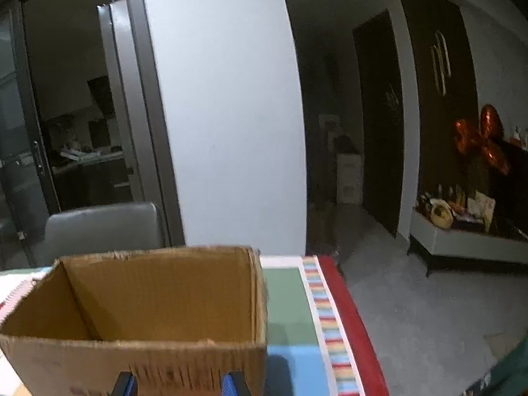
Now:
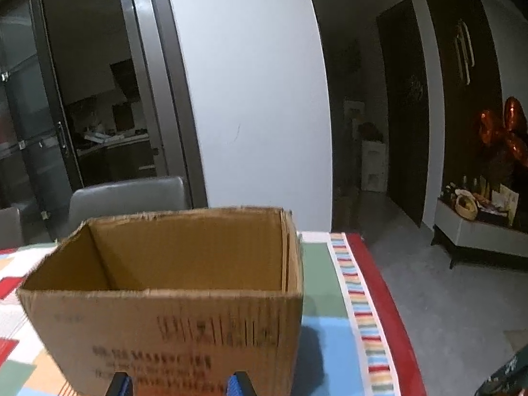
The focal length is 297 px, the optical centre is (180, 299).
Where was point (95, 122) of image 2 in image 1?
[71, 138]
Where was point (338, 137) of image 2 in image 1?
[313, 151]
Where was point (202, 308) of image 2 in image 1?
[170, 359]
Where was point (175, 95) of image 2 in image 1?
[150, 115]
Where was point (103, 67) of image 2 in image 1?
[80, 83]
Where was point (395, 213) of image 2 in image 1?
[370, 224]
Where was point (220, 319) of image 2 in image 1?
[187, 367]
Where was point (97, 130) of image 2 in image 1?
[74, 147]
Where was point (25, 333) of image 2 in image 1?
[4, 365]
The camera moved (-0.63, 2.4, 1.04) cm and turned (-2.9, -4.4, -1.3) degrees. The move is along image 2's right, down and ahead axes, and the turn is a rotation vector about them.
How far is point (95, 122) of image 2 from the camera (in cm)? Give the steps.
Same point in image 1: (71, 138)
Lens distortion: too large to triangulate
Depth ≈ 334.8 cm
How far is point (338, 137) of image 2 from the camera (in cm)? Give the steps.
Same point in image 1: (313, 151)
Lens distortion: too large to triangulate
Depth ≈ 268.4 cm
